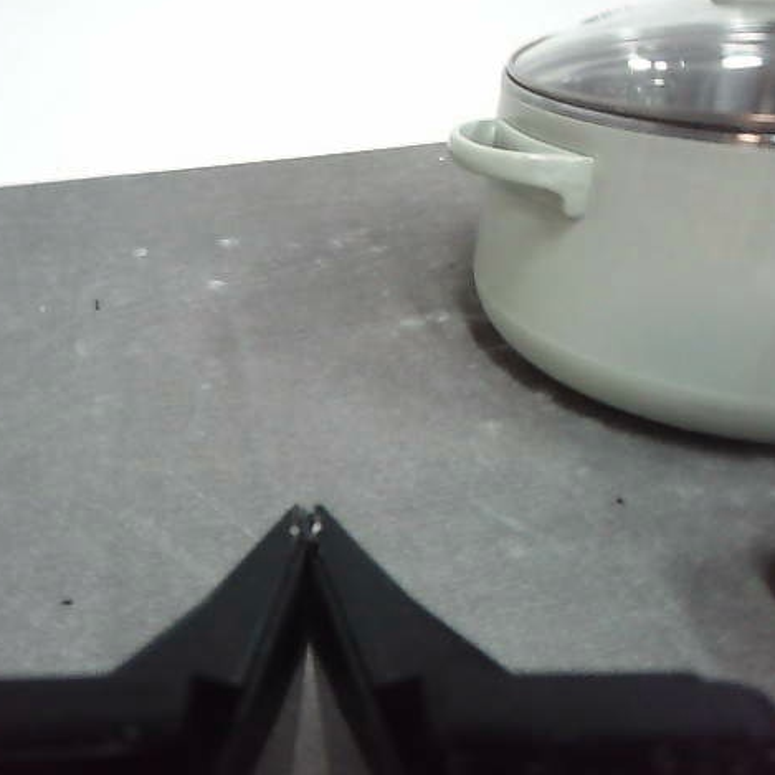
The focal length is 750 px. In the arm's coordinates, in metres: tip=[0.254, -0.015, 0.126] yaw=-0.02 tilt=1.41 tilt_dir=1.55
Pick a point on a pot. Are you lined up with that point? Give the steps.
Pot: pixel (648, 255)
Where the gripper would land if lowered straight down: below the picture
Offset right in the picture ≈ 0.131 m
Offset up in the picture ≈ 0.173 m
Picture right, in the arm's axes = (cos(yaw), sin(yaw)) = (cos(-0.02), sin(-0.02)) = (1.000, -0.020)
Picture up, in the arm's axes = (-sin(yaw), cos(yaw)) = (0.020, 1.000)
Move = offset right · picture right + offset up · picture up = 0.131 · (1.000, -0.020) + 0.173 · (0.020, 1.000) = (0.134, 0.170) m
Goal = tip + move = (0.254, -0.015) + (0.134, 0.170) = (0.388, 0.155) m
Length of the move = √(0.134² + 0.170²) = 0.216 m
Lined up (within 0.02 m)? 0.216 ≥ 0.02, so no
